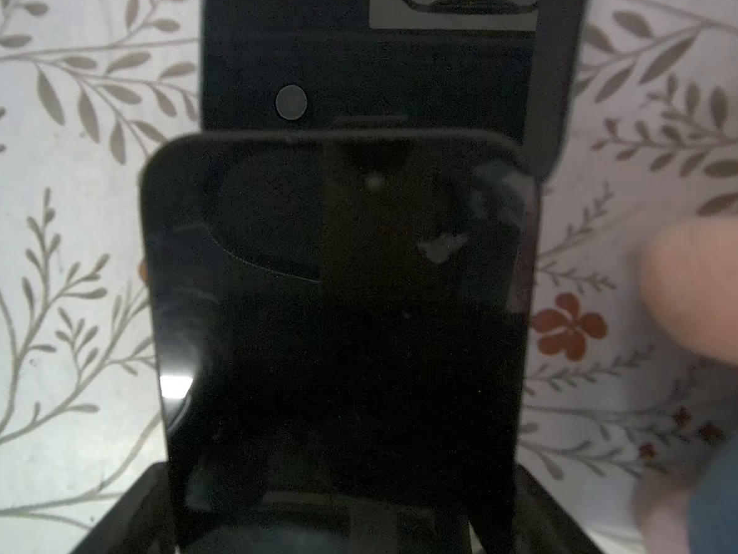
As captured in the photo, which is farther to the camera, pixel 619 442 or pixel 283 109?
pixel 619 442

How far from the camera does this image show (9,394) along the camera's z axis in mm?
99

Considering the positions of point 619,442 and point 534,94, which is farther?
point 619,442

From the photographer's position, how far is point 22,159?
86 mm

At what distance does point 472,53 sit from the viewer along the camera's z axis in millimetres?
76

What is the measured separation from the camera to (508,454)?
0.08m

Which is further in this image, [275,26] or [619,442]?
[619,442]

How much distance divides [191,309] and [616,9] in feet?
0.32

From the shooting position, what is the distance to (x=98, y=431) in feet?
0.33

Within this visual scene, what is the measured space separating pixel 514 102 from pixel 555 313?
1.68 inches

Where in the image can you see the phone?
[340,308]

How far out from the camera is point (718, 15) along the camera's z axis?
0.08 metres

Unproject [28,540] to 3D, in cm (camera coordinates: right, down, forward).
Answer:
(-8.9, 6.4, 10.7)

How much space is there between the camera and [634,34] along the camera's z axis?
83 mm

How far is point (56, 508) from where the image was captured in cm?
10.5

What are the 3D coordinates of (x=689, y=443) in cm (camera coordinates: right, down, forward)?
(7.0, 3.4, 10.0)

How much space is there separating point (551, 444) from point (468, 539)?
28mm

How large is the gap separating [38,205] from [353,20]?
79 millimetres
